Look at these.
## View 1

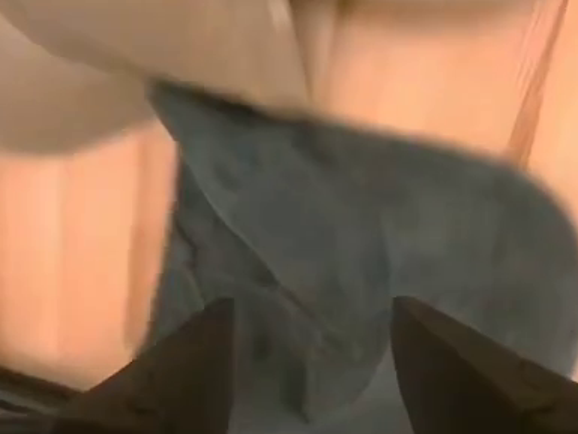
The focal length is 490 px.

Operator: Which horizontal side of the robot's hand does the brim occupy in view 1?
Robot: left
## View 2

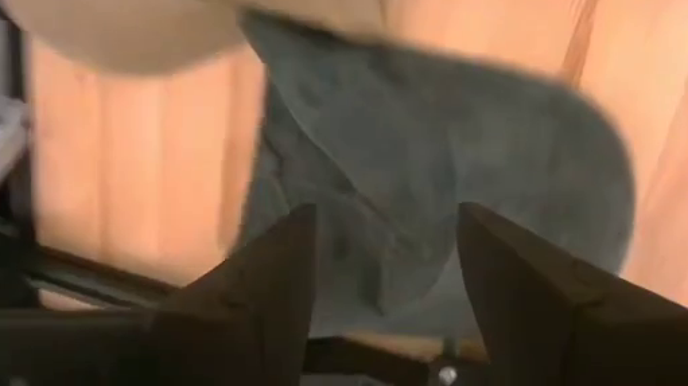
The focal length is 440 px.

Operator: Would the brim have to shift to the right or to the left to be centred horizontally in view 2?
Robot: right
